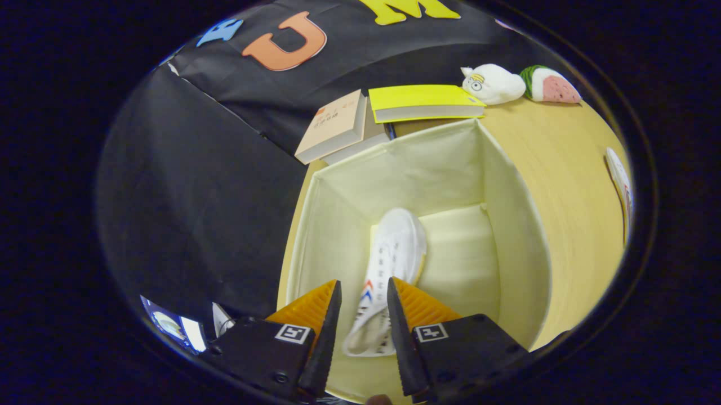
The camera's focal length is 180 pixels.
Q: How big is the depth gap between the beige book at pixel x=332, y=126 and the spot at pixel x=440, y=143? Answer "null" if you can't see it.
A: 19.9cm.
